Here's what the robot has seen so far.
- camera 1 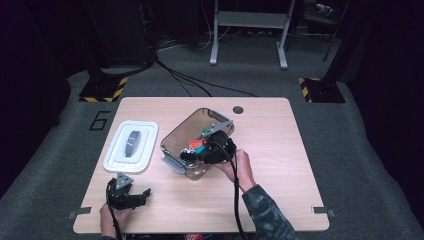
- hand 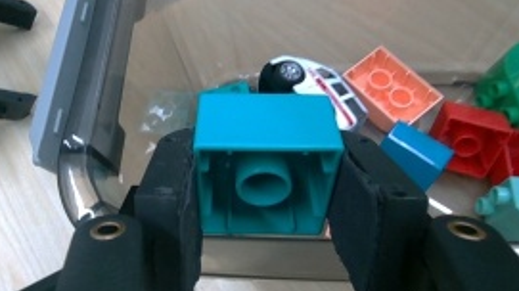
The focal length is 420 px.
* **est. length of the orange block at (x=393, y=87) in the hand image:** 4.9 cm.
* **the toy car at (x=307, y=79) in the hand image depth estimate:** 22.7 cm.
